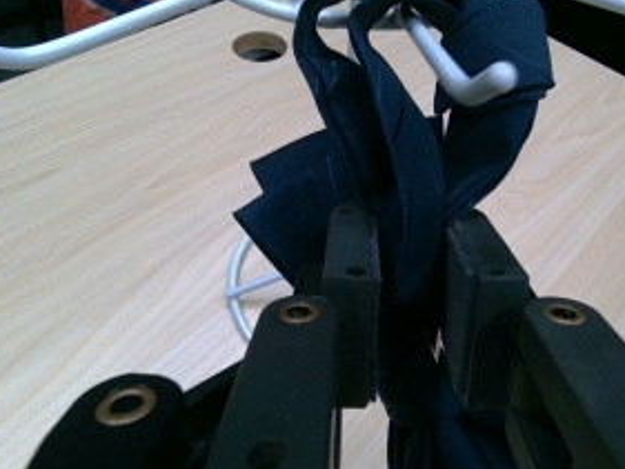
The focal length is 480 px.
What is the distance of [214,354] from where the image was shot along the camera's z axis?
27.5 cm

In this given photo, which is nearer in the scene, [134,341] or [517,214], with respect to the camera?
[134,341]

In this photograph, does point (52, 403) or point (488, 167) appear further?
point (52, 403)

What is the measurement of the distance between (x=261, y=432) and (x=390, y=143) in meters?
0.064

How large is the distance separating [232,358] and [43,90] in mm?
283

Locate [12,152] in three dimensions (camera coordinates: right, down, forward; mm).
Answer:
(-209, -58, 367)

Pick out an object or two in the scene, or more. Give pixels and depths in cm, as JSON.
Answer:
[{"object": "dark navy cloth", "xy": [397, 163], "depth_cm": 9.7}]

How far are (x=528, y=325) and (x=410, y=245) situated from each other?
1.23 inches

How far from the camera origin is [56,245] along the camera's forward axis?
0.319m

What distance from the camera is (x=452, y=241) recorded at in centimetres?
9.2

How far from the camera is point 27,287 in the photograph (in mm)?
301

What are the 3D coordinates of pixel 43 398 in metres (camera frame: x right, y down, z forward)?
(-0.135, 0.084, 0.260)

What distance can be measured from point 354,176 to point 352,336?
0.041 metres

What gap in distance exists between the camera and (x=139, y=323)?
28.7 cm

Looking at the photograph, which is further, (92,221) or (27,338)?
(92,221)

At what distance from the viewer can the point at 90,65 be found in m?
0.431

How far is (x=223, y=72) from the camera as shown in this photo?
43.4 cm

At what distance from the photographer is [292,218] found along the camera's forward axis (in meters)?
0.122
